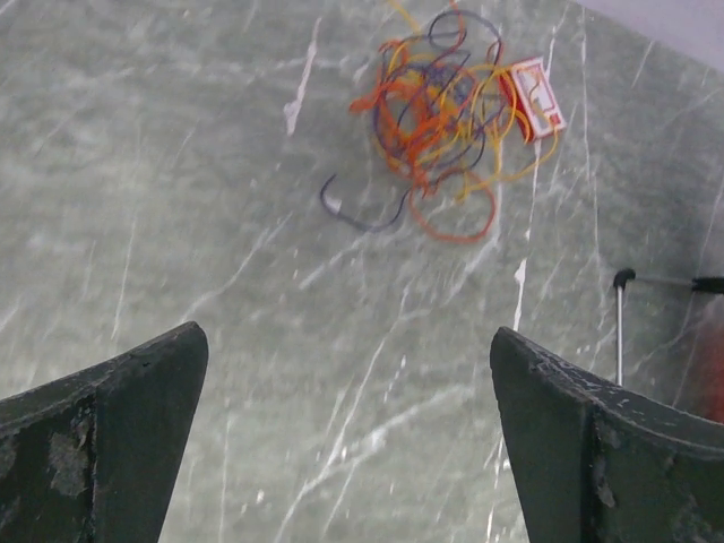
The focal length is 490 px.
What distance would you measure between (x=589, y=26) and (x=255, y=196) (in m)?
0.384

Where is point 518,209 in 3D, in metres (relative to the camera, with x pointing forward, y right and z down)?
(0.438, 0.141, -0.055)

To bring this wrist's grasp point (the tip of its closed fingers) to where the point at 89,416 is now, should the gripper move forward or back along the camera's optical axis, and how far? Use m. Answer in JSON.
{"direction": "back", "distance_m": 0.062}

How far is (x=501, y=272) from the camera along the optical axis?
42.6 centimetres

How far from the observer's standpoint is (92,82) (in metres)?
0.343

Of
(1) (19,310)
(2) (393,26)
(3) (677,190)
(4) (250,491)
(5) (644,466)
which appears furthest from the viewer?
(3) (677,190)

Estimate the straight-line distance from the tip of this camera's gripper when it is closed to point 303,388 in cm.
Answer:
22.9

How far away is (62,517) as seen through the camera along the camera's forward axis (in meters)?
0.080

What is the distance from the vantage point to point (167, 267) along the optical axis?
0.345 m

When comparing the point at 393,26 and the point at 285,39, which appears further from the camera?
the point at 393,26

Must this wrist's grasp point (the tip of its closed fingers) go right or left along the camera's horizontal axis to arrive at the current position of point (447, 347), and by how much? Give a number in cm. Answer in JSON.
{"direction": "right", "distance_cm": 7.5}

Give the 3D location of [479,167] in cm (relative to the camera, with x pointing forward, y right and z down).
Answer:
(43.0, 10.3, -9.1)

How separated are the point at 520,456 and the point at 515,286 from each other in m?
0.327

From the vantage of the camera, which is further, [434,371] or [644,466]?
[434,371]

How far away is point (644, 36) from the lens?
51.0 centimetres

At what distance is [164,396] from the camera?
4.67 inches

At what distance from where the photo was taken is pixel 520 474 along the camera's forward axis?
11.8cm

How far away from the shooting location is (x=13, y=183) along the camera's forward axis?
321mm

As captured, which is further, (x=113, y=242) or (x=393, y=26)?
(x=393, y=26)

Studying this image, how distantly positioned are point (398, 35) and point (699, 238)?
0.372 m

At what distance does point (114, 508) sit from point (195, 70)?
0.342 meters

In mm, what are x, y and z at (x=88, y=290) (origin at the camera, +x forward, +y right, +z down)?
(328, -184, 13)

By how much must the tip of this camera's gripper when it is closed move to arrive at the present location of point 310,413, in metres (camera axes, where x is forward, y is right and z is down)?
(0.214, -0.034, 0.087)

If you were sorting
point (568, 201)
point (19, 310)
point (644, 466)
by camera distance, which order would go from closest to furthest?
point (644, 466) < point (19, 310) < point (568, 201)

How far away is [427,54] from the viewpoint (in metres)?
0.426

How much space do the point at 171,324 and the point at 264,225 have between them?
97 millimetres

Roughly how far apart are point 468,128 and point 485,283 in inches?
5.40
